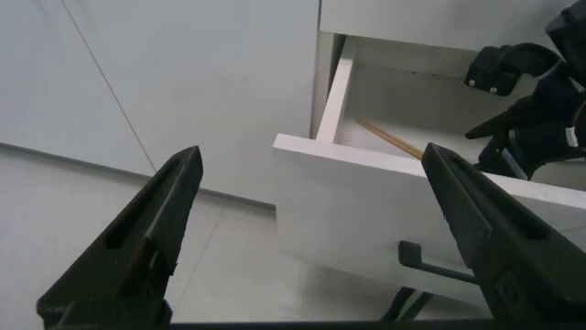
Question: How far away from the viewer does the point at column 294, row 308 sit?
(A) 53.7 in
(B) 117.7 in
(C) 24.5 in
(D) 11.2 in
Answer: (C)

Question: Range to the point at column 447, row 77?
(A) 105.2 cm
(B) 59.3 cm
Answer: (B)

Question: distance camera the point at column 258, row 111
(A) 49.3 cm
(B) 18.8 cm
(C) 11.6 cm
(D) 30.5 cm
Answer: (A)

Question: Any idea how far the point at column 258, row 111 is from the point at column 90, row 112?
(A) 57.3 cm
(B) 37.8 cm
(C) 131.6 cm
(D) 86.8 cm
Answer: (B)

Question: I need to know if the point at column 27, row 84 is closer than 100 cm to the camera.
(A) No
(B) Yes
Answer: (B)

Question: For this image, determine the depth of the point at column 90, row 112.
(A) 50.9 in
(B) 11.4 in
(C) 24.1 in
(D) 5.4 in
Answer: (C)

